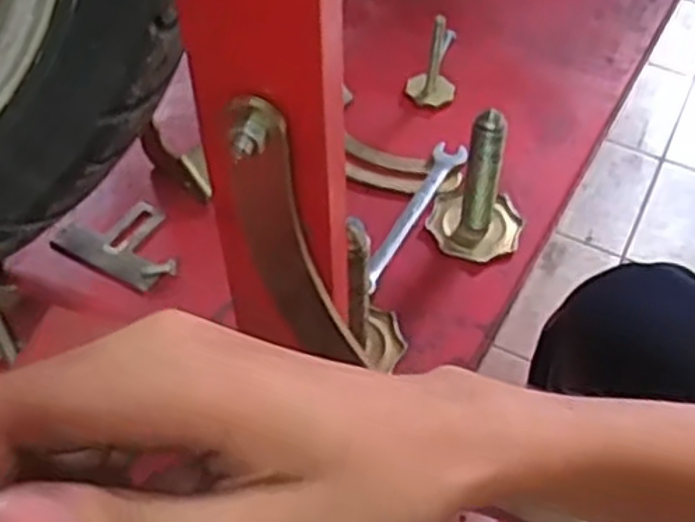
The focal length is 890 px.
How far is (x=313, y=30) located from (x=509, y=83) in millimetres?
415

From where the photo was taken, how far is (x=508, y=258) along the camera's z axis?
51.8 cm

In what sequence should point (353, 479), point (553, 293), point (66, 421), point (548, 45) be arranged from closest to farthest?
point (66, 421), point (353, 479), point (548, 45), point (553, 293)

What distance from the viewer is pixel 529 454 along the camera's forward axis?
0.24m

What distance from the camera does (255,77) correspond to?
239 millimetres

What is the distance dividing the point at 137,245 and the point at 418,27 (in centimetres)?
27.9

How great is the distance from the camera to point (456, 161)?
0.56m

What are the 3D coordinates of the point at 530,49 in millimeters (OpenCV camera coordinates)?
(135, -156, 639)

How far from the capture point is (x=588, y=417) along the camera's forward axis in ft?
0.89

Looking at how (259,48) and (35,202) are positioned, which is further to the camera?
(35,202)

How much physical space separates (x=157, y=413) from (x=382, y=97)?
447 millimetres

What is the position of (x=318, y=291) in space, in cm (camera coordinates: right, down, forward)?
(-0.9, 1.0, 30.1)

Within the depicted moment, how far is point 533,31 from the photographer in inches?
25.76

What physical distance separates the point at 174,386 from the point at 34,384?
0.03 metres

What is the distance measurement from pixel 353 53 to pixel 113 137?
0.796 ft

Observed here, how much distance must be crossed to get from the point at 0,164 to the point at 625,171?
990 millimetres

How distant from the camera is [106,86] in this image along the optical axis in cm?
42.4

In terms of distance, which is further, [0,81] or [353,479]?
[0,81]

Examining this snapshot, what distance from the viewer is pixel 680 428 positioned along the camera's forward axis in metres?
0.29

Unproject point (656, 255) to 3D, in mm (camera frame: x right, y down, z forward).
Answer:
(419, -7, 1175)

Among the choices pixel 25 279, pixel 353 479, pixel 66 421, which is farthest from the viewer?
pixel 25 279

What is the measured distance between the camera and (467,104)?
59.8 cm

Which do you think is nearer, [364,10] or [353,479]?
[353,479]
